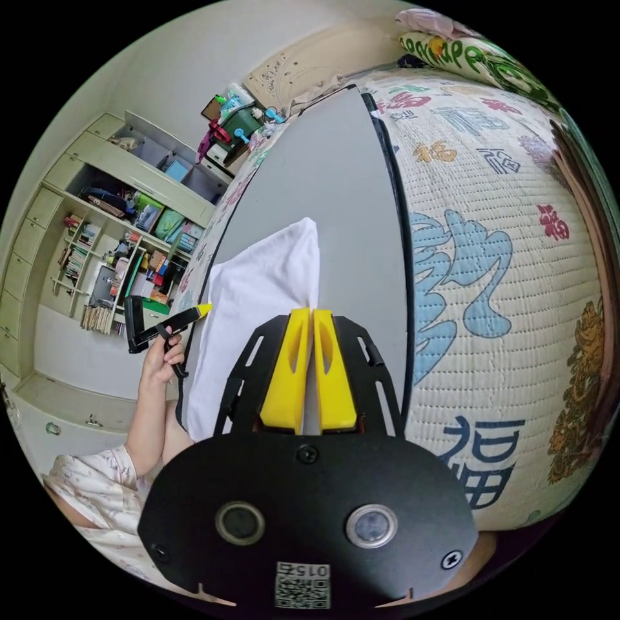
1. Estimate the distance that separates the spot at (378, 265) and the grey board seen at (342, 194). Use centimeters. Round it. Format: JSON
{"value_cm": 15}
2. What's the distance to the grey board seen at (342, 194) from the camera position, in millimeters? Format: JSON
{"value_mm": 247}
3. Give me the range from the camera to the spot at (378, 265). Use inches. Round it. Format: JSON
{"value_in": 7}
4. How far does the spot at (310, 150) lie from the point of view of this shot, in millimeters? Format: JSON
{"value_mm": 377}
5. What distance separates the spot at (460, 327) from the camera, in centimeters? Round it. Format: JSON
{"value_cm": 13}
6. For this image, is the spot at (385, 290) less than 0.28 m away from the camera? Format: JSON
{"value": true}
